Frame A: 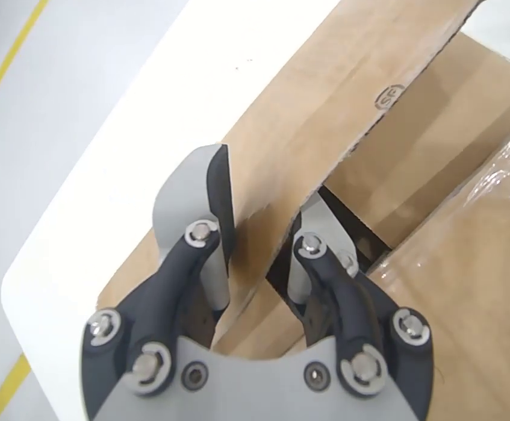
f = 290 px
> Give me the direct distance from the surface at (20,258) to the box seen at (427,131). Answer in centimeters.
66.8
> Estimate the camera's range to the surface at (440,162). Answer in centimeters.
16.0
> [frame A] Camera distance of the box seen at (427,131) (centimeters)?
16.1
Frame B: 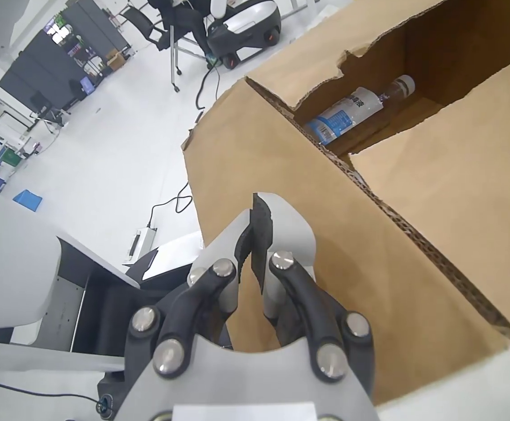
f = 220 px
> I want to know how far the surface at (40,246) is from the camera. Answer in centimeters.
31.3
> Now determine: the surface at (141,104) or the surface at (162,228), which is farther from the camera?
surface at (141,104)
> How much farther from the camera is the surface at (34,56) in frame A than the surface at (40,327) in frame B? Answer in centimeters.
113.2
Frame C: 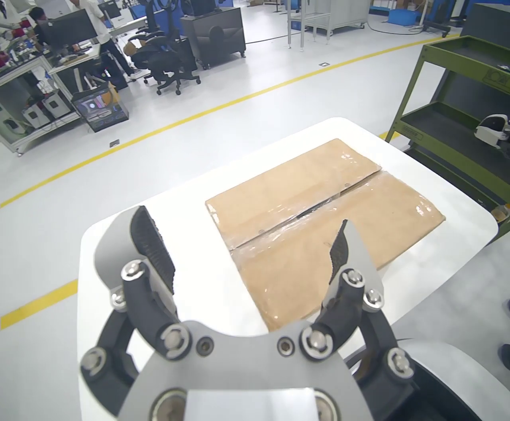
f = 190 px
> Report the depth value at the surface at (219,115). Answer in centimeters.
212.9
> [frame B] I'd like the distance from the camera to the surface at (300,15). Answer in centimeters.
202.0
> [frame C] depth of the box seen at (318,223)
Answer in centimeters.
28.8
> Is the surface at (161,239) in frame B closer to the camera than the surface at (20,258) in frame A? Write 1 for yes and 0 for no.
0
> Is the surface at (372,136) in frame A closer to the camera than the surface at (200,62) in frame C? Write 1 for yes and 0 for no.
1
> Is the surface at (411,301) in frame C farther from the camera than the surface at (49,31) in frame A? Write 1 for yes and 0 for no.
0
